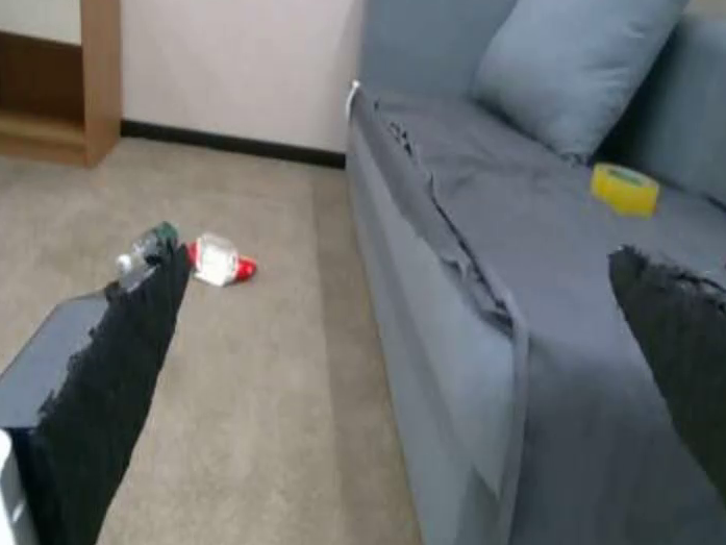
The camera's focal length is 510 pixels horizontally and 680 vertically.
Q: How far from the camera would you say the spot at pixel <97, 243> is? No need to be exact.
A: About 47 in
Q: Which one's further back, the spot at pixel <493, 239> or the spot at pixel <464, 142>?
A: The spot at pixel <464, 142>
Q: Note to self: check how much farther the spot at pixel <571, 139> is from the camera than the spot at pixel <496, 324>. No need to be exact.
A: About 25 in
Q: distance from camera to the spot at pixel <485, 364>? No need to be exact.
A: About 21 in
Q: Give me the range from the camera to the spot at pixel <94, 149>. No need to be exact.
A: About 61 in
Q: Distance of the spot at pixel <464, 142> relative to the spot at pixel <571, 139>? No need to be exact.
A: About 10 in
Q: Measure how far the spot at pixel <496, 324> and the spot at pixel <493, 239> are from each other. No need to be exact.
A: About 7 in
